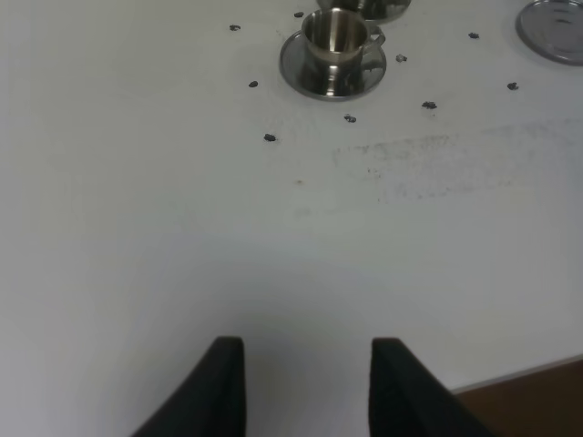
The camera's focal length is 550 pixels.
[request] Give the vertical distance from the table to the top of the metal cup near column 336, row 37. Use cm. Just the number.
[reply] 3.8
